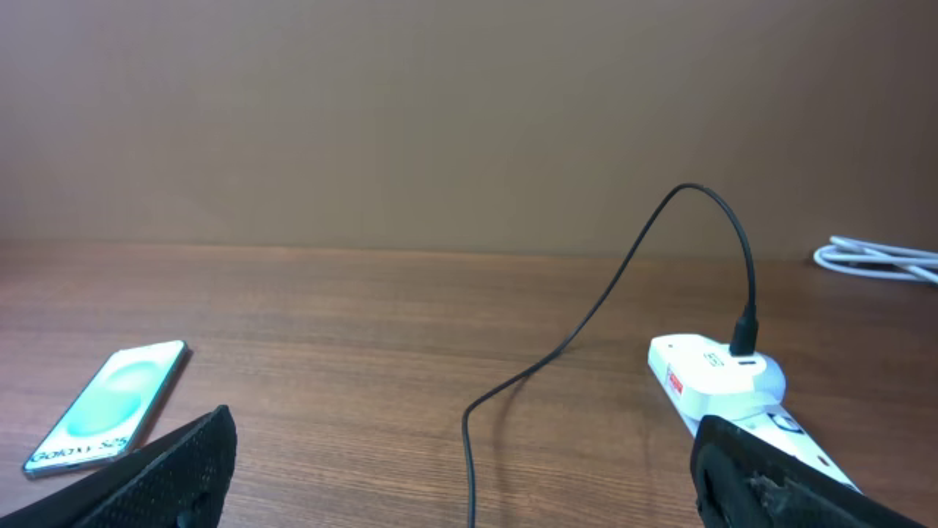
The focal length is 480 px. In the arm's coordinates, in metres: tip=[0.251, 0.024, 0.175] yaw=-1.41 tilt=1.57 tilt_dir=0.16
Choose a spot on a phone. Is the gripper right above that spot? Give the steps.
Phone: at (95, 431)
Where the gripper would land: below the picture
Gap right in the picture ~ -0.285 m
Gap up in the picture ~ 0.193 m
Picture right, in the arm's axes = (cos(yaw), sin(yaw)) = (cos(-1.41), sin(-1.41)) = (0.160, -0.987)
Picture up, in the arm's axes = (-sin(yaw), cos(yaw)) = (0.987, 0.160)
Move = gap right * picture right + gap up * picture up = -0.285 * (0.160, -0.987) + 0.193 * (0.987, 0.160) = (0.145, 0.312) m
Goal = tip + move = (0.251, 0.024) + (0.145, 0.312) = (0.396, 0.336) m
Distance to move = sqrt(0.145**2 + 0.312**2) = 0.344 m
Lined up (within 0.02 m)? 0.344 >= 0.02, so no
